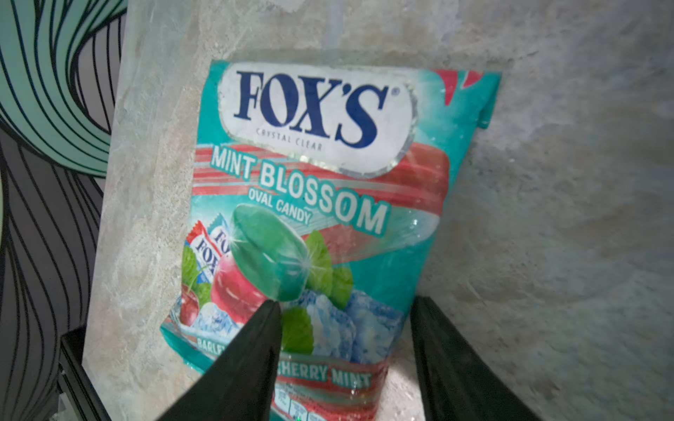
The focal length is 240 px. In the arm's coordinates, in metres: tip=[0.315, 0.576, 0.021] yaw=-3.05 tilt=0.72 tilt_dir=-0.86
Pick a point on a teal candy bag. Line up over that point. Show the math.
Teal candy bag: at (331, 151)
Where the gripper would land: (349, 345)
Error right in the picture ≈ 0.001 m
Error up in the picture ≈ 0.068 m
Picture right, in the arm's axes = (cos(yaw), sin(yaw)) = (cos(-3.05), sin(-3.05)) = (-0.996, -0.091)
Picture up, in the arm's axes = (-sin(yaw), cos(yaw)) = (0.091, -0.996)
Move = error right × picture right + error up × picture up = 0.001 × (-0.996, -0.091) + 0.068 × (0.091, -0.996) = (0.005, -0.068) m
Goal = tip + move = (0.315, 0.576) + (0.005, -0.068) = (0.320, 0.508) m
Distance to move = √(0.005² + (-0.068)²) = 0.068 m
Lined up before moving (within 0.02 m)? 0.068 ≥ 0.02, so no
